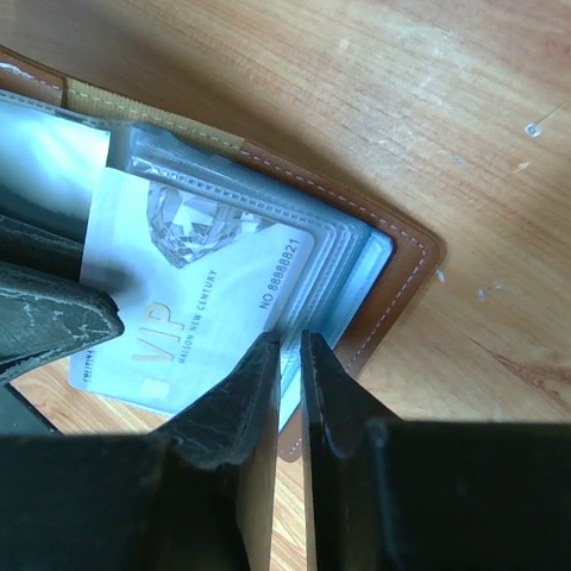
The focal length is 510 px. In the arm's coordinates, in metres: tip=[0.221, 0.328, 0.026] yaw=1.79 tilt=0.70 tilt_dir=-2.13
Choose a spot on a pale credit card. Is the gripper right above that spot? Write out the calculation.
Pale credit card: pixel (195, 309)
Spot straight below the gripper: (297, 322)
Error right in the picture: about -0.013 m
Error up in the picture: about 0.014 m
Picture right, in the arm's axes = (cos(yaw), sin(yaw)) = (cos(1.79), sin(1.79)) = (-0.217, 0.976)
Picture up, in the arm's axes = (-sin(yaw), cos(yaw)) = (-0.976, -0.217)
Move = error right * picture right + error up * picture up = -0.013 * (-0.217, 0.976) + 0.014 * (-0.976, -0.217) = (-0.011, -0.016) m
Target = tip + move = (0.221, 0.328) + (-0.011, -0.016) = (0.210, 0.312) m
Distance to move = sqrt((-0.011)^2 + (-0.016)^2) = 0.019 m
Lined up (within 0.02 m)? 0.019 < 0.02, so yes
